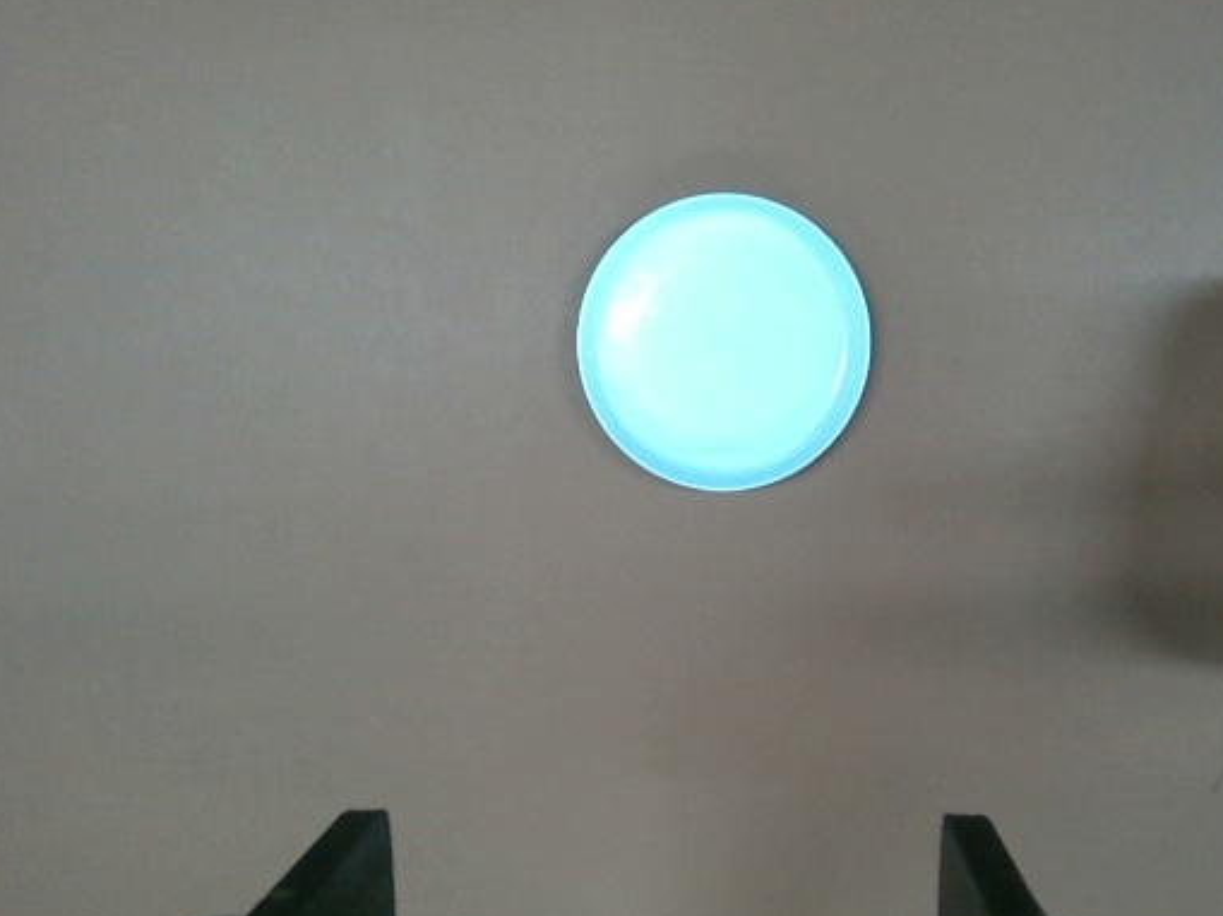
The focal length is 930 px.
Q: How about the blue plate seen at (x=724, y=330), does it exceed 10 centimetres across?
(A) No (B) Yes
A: B
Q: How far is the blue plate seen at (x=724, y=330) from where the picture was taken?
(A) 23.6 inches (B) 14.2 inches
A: A
